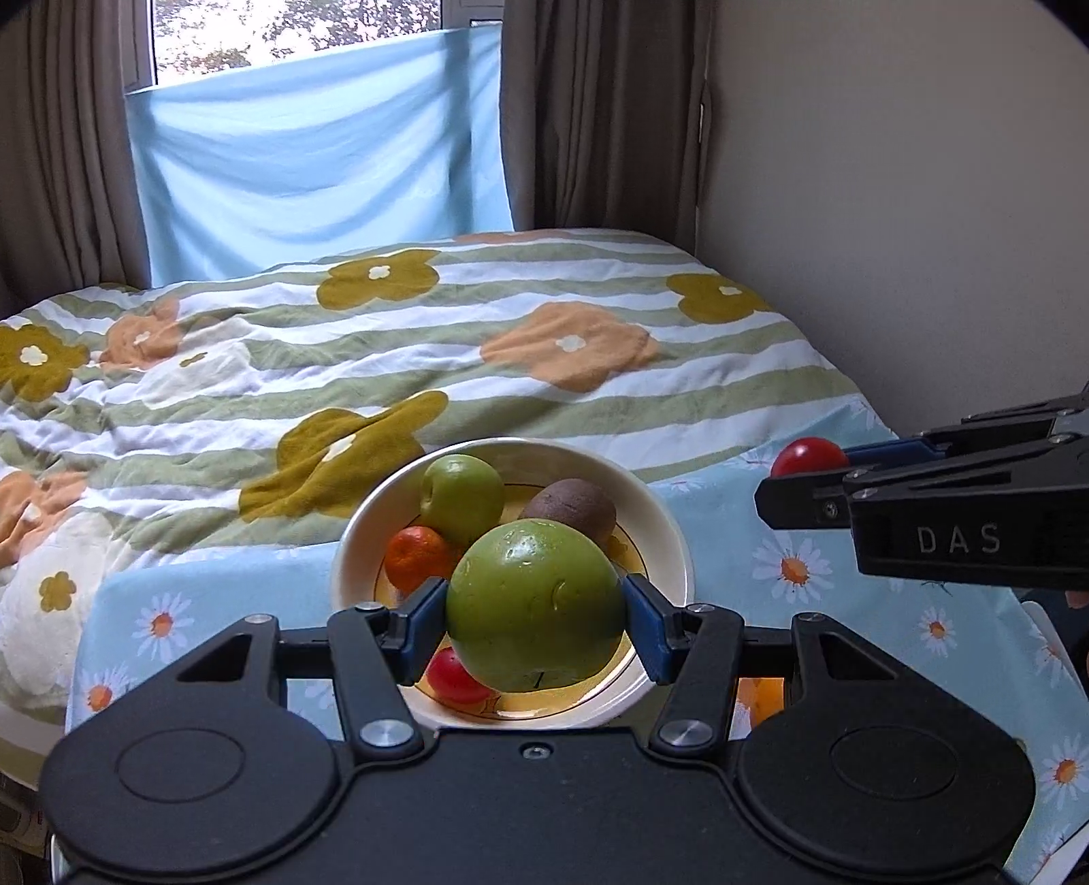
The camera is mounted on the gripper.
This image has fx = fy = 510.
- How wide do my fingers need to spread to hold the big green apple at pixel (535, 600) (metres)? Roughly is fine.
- 0.05 metres
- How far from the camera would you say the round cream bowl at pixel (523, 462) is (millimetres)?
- 338 millimetres
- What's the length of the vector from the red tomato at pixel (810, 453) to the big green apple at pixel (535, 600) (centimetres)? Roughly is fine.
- 11 centimetres
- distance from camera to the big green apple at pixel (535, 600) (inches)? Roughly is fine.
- 5 inches
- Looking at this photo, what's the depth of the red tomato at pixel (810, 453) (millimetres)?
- 157 millimetres
